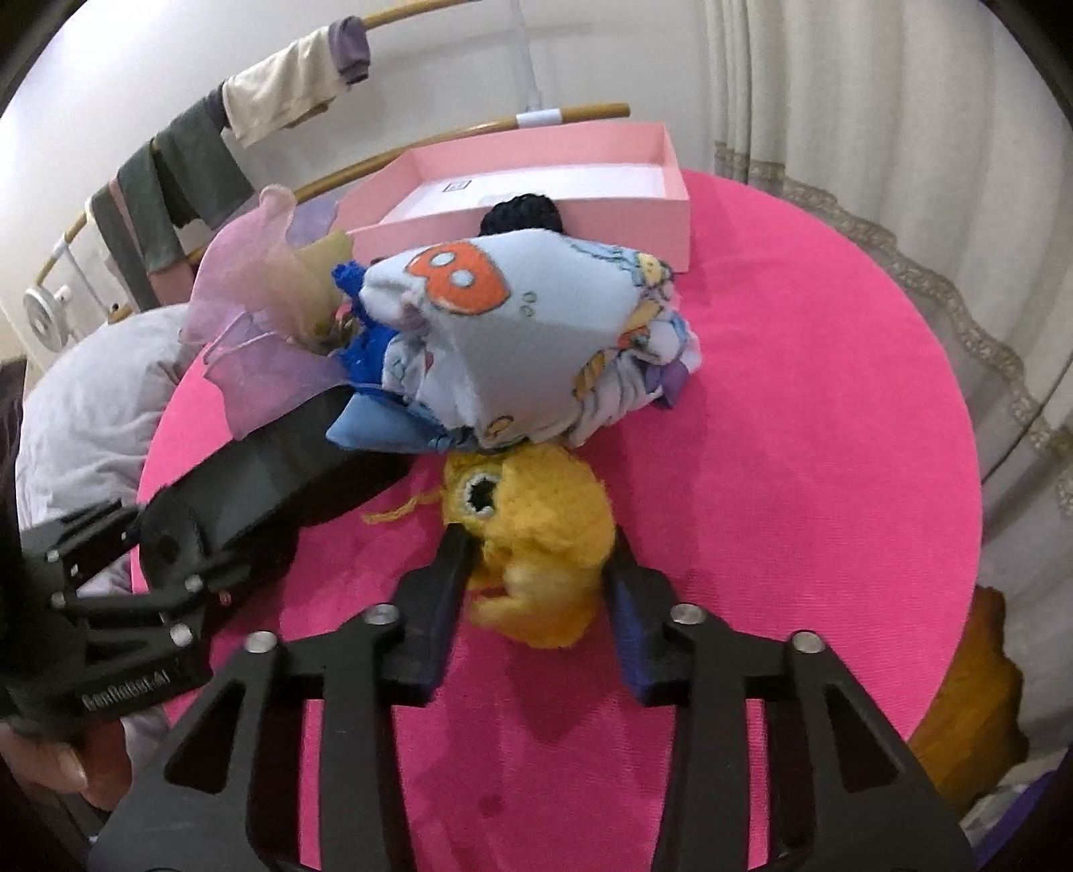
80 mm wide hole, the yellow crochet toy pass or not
yes
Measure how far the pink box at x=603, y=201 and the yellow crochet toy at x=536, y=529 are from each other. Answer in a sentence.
The pink box and the yellow crochet toy sit about 179 mm from each other.
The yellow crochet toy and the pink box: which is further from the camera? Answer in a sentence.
Between the yellow crochet toy and the pink box, the more distant from the lens is the pink box.
